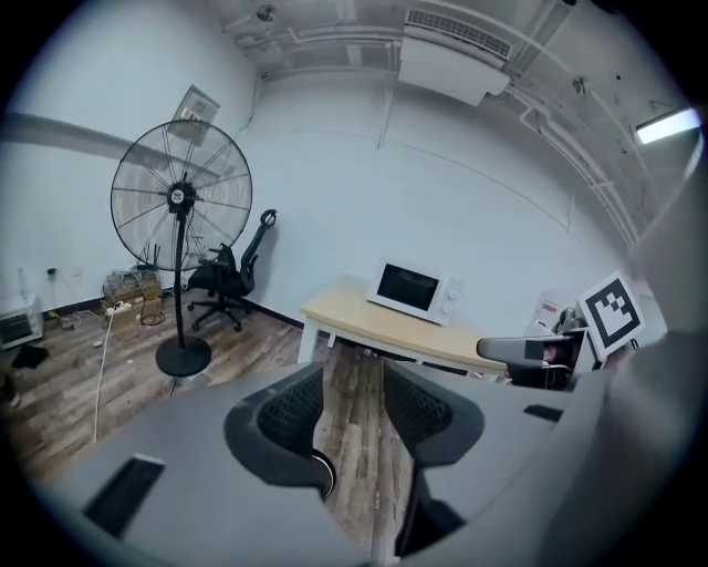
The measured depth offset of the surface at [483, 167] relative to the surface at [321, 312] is 0.81 m.
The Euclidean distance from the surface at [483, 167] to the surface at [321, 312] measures 2.27 m.
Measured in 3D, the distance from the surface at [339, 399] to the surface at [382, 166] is 2.18 m.
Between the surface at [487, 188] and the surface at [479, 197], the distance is 0.17 m.
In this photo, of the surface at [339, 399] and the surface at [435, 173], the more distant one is the surface at [435, 173].
